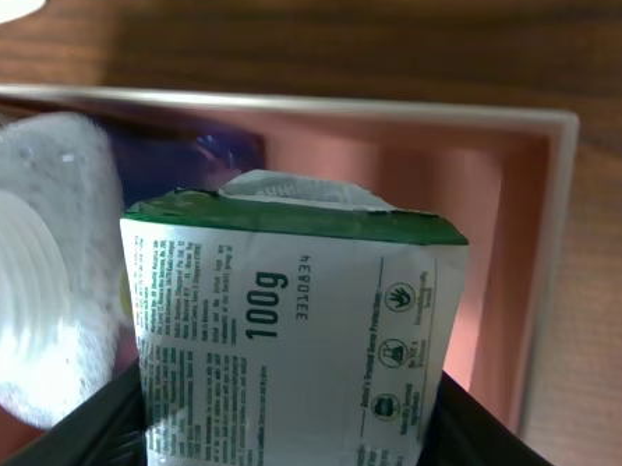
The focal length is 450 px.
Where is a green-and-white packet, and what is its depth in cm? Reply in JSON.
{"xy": [296, 279], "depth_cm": 6.7}
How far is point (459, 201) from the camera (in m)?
0.167
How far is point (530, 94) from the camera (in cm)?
15.7
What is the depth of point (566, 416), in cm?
16.2
